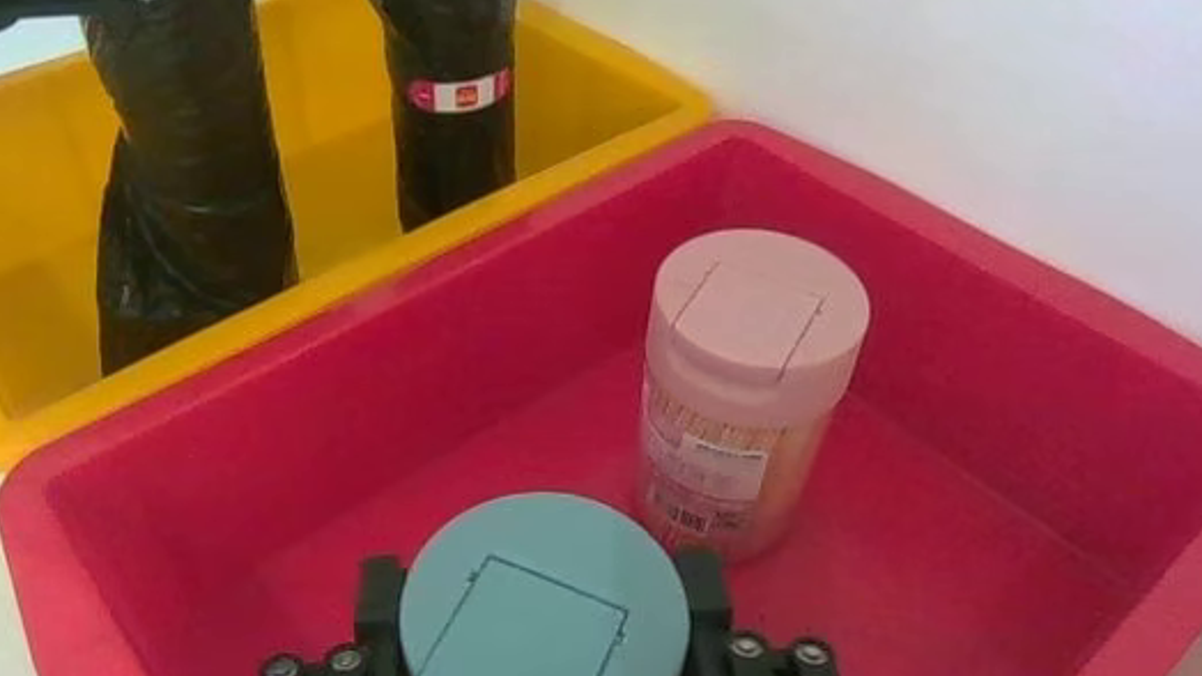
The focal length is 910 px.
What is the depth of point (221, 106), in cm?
23.5
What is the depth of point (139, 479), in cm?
20.6
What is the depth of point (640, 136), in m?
0.280
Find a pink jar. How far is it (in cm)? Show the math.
Location: (759, 320)
Endpoints: (646, 374), (830, 413)
Size in pixels = √((830 - 646)² + (413 - 374)²) = 188 px
Physical size ≈ 4.2 cm
Distance = focal length · physical size / size in pixels = 910 · 4.2 / 188 = 20.3 cm
